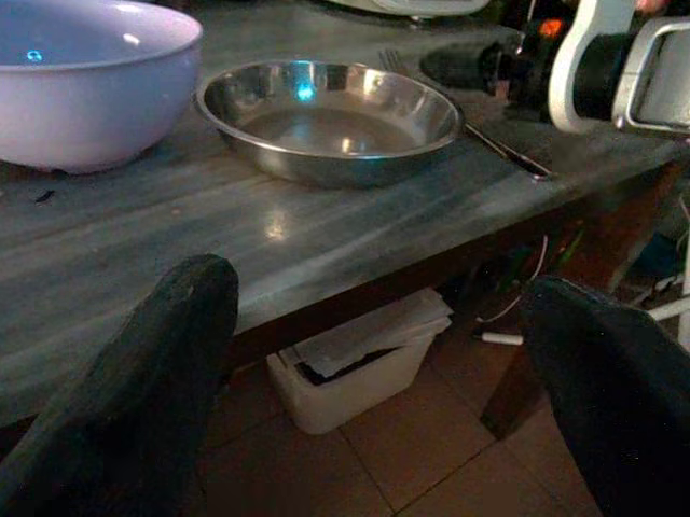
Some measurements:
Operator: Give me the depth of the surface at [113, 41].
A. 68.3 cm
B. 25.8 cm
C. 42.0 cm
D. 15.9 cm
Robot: B
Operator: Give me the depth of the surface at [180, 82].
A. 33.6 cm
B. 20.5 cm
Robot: B
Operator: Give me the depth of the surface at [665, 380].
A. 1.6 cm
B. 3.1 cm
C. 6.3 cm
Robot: C
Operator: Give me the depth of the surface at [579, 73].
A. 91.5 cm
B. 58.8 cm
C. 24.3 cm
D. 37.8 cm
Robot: C
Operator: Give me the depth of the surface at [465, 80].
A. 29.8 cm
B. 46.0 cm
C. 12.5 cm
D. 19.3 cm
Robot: A
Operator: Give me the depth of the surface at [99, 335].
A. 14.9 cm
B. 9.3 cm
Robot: A
